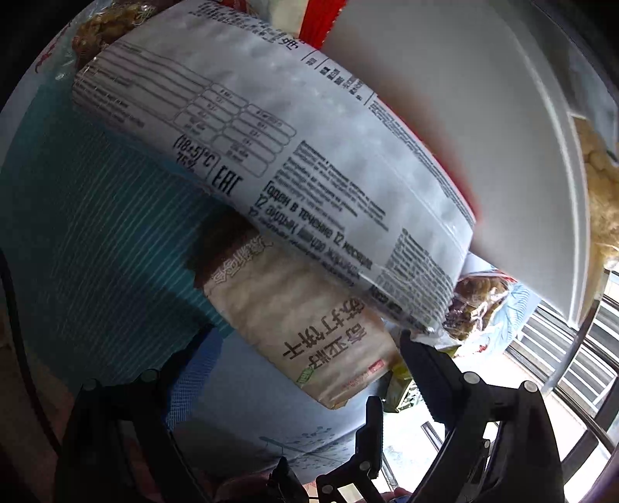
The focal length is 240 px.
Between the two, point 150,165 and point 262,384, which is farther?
point 262,384

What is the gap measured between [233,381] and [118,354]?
76 mm

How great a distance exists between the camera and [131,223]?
85mm

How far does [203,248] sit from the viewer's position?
0.10 m

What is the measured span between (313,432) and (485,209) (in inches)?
7.26

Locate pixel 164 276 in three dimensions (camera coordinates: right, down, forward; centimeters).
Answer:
(-6.6, 0.7, 9.6)

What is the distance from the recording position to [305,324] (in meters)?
0.09

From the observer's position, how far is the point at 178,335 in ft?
0.35

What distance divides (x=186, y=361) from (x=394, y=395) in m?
0.14

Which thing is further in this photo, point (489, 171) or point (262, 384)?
point (262, 384)

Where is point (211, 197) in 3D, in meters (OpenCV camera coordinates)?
(-0.039, -0.026, 0.089)

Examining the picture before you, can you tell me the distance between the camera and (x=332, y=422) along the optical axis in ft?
0.49

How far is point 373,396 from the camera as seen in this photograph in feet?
0.44

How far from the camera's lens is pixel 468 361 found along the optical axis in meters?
0.16

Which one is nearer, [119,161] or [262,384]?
[119,161]

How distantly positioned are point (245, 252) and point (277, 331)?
0.109 ft

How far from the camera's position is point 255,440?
0.476 feet
